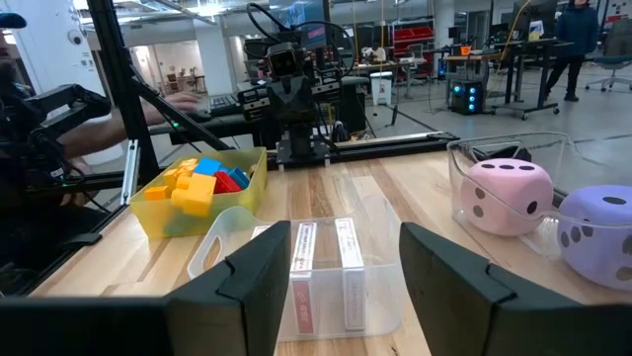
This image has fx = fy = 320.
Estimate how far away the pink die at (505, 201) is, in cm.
42.0
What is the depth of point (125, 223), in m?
0.559
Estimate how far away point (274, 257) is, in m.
0.079
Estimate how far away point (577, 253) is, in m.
0.329
